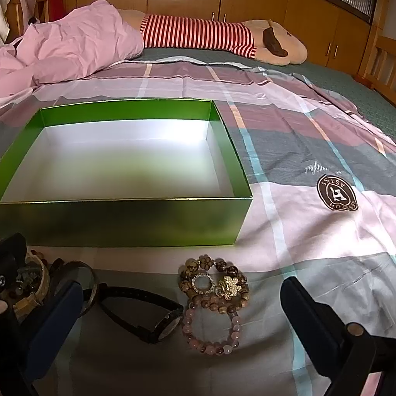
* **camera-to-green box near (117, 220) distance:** 196 millimetres.
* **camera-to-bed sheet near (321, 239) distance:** 262 millimetres.
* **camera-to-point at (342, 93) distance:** 784 millimetres.
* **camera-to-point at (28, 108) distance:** 423 millimetres.
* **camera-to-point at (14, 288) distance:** 172 millimetres.
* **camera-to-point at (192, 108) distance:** 337 millimetres.
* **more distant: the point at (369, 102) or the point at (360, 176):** The point at (369, 102).
